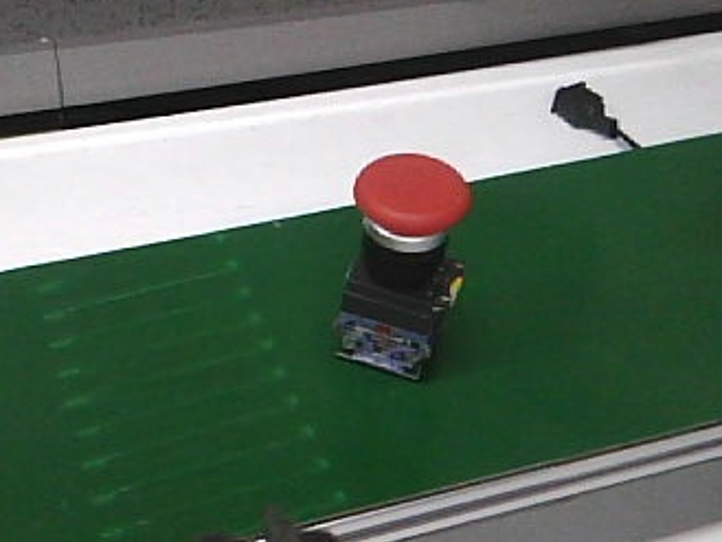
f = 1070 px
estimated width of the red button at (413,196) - 36 millimetres.
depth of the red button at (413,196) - 336 millimetres.
